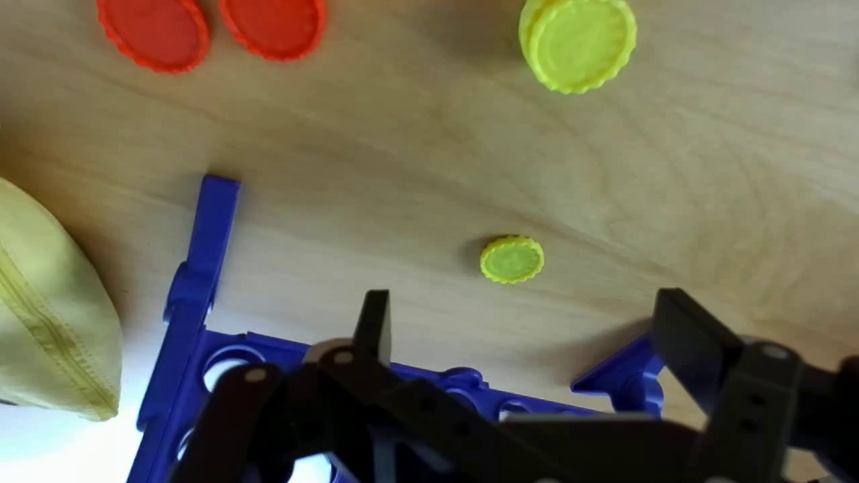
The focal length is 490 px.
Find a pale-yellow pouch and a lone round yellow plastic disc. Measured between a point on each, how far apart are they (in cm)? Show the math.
Pale-yellow pouch: at (58, 308), depth ≈ 23.5 cm
Lone round yellow plastic disc: at (511, 259), depth ≈ 24.6 cm
Gap across the image ≈ 22.0 cm
Depth gap = 24.6 - 23.5 = 1.1 cm
Distance = sqrt(gap across the image^2 + depth gap^2) = sqrt(22.0^2 + 1.1^2) = 22.0 cm
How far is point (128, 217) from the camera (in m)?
0.229
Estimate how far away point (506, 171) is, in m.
0.211
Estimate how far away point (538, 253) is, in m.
0.244
